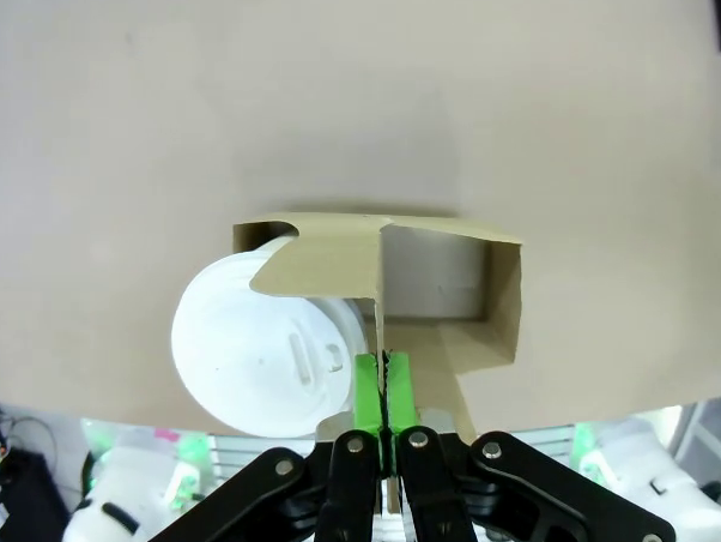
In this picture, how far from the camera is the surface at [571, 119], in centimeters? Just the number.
38.1
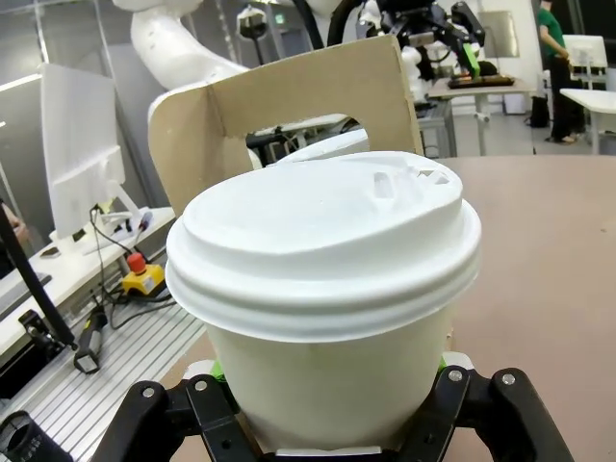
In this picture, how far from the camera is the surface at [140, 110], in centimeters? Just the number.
328.3
